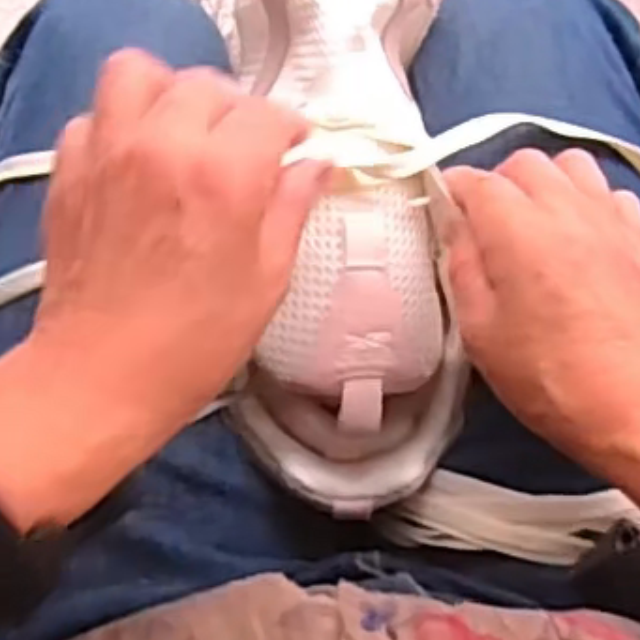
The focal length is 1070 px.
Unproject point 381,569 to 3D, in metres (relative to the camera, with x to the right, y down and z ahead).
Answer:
(0.025, 0.099, 0.442)

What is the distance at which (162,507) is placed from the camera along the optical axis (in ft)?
1.381

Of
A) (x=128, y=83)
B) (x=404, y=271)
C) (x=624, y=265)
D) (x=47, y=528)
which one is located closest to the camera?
(x=47, y=528)

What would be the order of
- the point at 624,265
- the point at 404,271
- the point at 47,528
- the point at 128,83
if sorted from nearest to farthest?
the point at 47,528 < the point at 128,83 < the point at 624,265 < the point at 404,271

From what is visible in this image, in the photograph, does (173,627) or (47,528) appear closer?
(47,528)

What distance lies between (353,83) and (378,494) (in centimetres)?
16.3

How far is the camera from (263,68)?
438 mm

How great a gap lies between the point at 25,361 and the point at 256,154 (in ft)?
0.288

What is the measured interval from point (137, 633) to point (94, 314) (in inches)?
4.34

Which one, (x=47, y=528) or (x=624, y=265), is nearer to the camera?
(x=47, y=528)

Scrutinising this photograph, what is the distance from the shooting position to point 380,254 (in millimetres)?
405

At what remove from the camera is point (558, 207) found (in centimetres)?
36.7

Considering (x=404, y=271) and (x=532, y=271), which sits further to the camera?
(x=404, y=271)

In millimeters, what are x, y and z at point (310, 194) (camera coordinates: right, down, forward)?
(-3, -42, 354)

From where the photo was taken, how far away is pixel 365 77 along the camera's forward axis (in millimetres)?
411

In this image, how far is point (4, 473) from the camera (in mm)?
285

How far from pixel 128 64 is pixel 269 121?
48 mm

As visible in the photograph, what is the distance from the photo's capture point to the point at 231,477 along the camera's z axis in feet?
1.429

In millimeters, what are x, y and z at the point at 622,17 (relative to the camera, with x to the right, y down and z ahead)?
(133, -133, 457)

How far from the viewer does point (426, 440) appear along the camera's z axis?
44.3 cm

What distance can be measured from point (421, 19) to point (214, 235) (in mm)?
186

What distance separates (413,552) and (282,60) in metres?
0.208

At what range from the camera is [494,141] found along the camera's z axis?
0.416 metres
